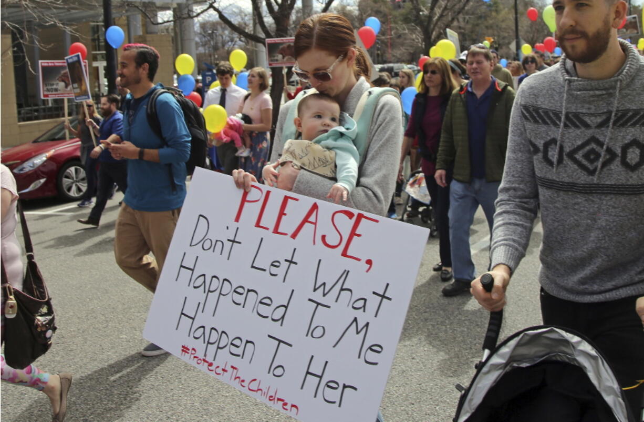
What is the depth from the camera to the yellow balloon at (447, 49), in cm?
993.8
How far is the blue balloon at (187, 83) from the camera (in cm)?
1096.9
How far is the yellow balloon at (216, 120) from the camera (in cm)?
759.0
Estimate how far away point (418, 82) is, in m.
7.721
